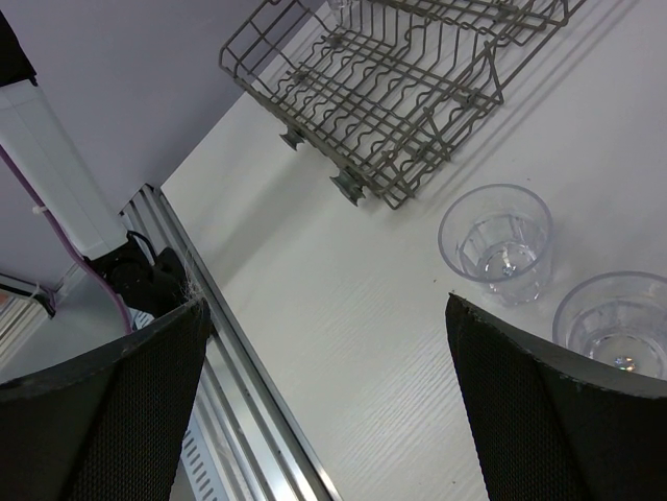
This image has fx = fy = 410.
How far is pixel x=65, y=344 from me, looking through this camera?
[A] 509.6 centimeters
[B] 71.4 centimeters
[C] 264.7 centimeters
[D] 137.5 centimeters
[B] 71.4 centimeters
Need depth of pixel x=175, y=195 from the camera.
[A] 15.5 centimeters
[B] 33.6 centimeters
[C] 7.2 centimeters
[D] 72.5 centimeters
[D] 72.5 centimeters
What is the true 3D distance from pixel x=508, y=474 to pixel x=472, y=228?
[A] 57.0 centimeters
[B] 27.9 centimeters
[B] 27.9 centimeters
quick check: pixel x=350, y=265 or pixel x=508, y=474 closer to cam?
[A] pixel x=508, y=474
[B] pixel x=350, y=265
[A] pixel x=508, y=474
Depth-wise, pixel x=472, y=228 or pixel x=271, y=364: which comes first?
[A] pixel x=472, y=228
[B] pixel x=271, y=364
[A] pixel x=472, y=228
For this image, is pixel x=452, y=394 less than 80 centimeters away from the camera?
[A] No
[B] Yes
[B] Yes
Say how far pixel x=65, y=344 is from pixel x=350, y=265.
[A] 29.5 centimeters
[B] 110.7 centimeters
[C] 57.1 centimeters
[C] 57.1 centimeters
Now find how far pixel x=271, y=364 is from pixel x=175, y=195.
[A] 40.2 centimeters
[B] 27.8 centimeters
[A] 40.2 centimeters
